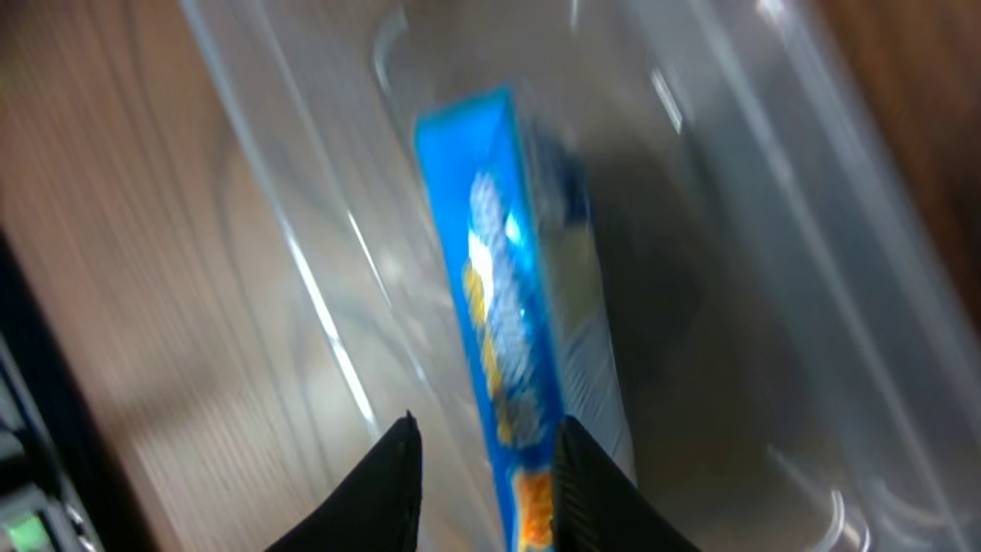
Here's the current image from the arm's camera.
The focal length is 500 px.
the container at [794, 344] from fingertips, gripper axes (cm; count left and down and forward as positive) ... [-12.3, 3.6, 9.7]
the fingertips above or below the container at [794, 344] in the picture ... below
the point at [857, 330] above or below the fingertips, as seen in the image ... above
